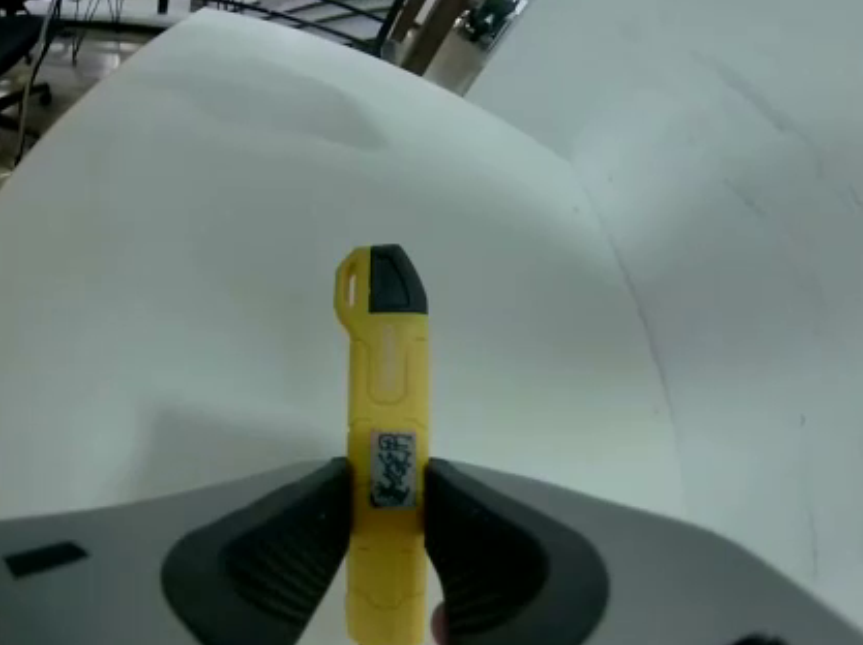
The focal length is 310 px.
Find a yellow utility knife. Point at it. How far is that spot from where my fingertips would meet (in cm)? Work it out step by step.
Where the fingertips would meet: at (368, 454), depth ≈ 10.7 cm
Yellow utility knife: at (388, 400), depth ≈ 10.7 cm
Forward = object depth − fingertip depth = 10.7 − 10.7 = 0.0 cm
Right of the fingertips ≈ 0.7 cm
Down from the fingertips ≈ -2.0 cm
Total distance = √(forward² + right² + down²) = √(0.0² + 0.7² + (-2.0)²) = 2.1 cm
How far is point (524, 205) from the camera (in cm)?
32.3
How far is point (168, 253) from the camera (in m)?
0.145
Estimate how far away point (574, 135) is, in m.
0.483
